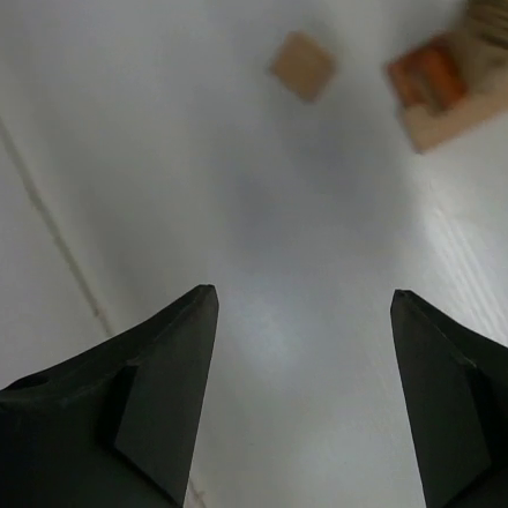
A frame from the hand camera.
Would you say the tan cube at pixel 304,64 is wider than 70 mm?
No
